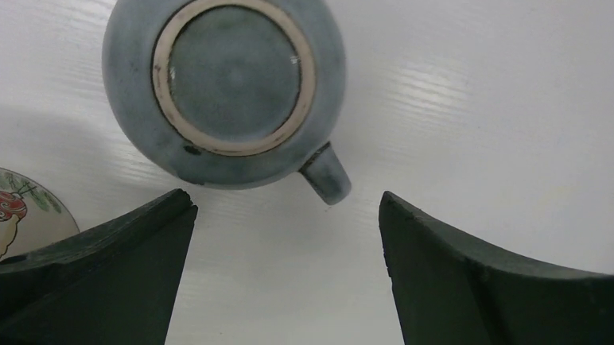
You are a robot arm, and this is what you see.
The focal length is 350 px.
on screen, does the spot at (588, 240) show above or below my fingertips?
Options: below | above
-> below
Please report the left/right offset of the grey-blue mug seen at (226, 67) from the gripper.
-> 1.8 centimetres left
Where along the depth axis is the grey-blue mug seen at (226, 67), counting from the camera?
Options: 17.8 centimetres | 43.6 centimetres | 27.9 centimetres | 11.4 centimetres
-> 11.4 centimetres
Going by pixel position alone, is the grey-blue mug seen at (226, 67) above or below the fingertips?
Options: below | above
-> above
